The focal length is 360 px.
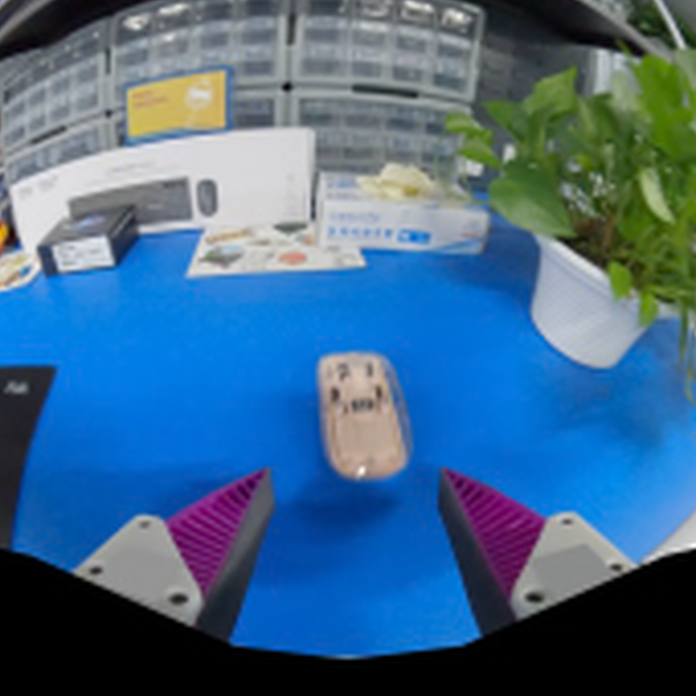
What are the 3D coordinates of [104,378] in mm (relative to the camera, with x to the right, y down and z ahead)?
(-213, 29, 260)

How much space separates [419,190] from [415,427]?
12.55 inches

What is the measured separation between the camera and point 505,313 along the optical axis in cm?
36.8

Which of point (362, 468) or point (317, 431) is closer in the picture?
point (362, 468)

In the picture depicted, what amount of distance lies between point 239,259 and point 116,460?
280mm

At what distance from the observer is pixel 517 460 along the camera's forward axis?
0.233 meters

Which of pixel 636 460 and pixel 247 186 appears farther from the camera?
pixel 247 186

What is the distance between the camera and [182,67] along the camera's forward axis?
350mm

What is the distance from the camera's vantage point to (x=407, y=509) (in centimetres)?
20.6

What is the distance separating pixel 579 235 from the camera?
0.308 metres

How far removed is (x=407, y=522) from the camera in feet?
0.655

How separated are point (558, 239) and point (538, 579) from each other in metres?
0.345

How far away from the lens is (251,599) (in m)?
0.156

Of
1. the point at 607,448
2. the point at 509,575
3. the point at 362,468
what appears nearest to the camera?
the point at 509,575

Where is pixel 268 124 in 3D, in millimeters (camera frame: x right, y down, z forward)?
(-116, -322, 437)

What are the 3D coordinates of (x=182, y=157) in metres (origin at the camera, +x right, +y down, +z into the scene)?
(-0.224, -0.253, 0.394)

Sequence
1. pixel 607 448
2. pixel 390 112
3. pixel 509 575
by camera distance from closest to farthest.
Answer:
1. pixel 509 575
2. pixel 607 448
3. pixel 390 112

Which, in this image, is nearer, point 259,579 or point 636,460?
point 259,579

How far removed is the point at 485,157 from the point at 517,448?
24.3 cm

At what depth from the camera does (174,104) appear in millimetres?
340

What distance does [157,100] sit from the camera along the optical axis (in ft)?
1.080

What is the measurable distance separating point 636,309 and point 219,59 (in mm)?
583

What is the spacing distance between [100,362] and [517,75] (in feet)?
2.815
